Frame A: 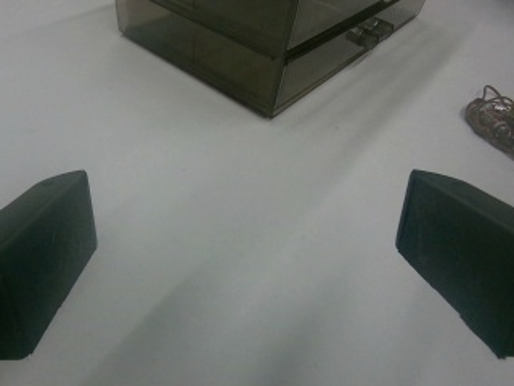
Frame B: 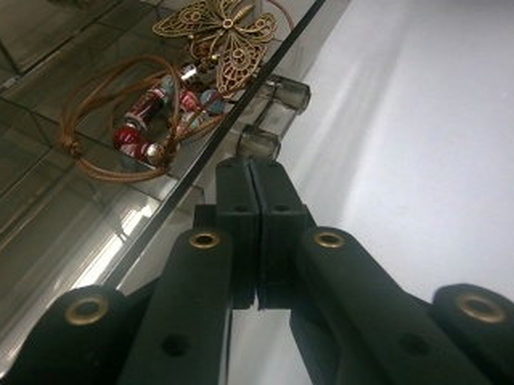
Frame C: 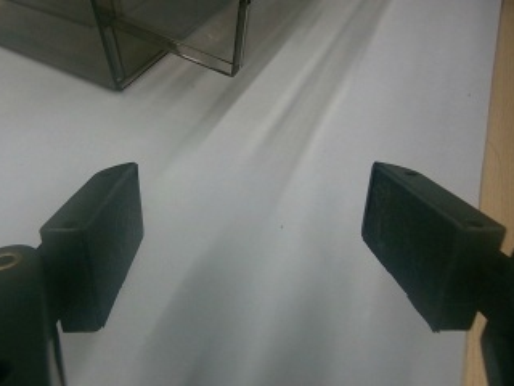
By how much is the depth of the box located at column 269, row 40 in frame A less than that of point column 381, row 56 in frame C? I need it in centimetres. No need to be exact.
5

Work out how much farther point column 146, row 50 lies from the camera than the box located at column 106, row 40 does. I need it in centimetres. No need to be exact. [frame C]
3

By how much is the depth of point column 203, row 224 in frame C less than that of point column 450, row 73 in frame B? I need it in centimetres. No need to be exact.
7

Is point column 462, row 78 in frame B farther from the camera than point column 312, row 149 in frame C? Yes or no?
yes

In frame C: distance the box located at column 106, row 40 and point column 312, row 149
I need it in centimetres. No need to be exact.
11

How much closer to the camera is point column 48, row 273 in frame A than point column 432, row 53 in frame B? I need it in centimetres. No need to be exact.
15

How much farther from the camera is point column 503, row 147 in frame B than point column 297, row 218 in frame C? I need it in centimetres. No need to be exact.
3

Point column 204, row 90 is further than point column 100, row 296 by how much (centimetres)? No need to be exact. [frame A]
9

